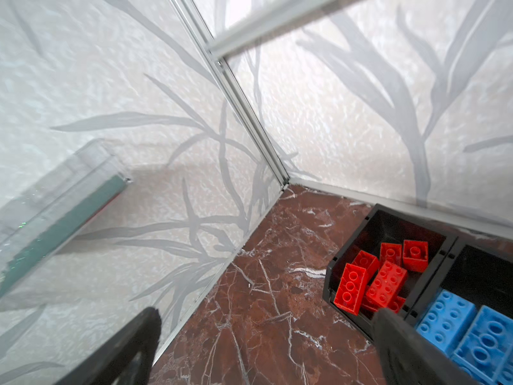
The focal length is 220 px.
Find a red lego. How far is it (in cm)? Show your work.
Position in the image: (416, 247)
Edges: (414, 270), (417, 241)
Apparent size = √((417 - 414)² + (270 - 241)²) = 29 px
Actual size ≈ 4.4 cm
Distance from the camera = focal length · actual size / apparent size = 220 · 4.4 / 29 = 33.4 cm
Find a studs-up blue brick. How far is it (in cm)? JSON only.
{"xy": [443, 325], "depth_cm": 25.8}
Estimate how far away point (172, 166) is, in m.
0.519
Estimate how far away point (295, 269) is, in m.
0.480
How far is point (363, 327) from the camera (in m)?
0.327
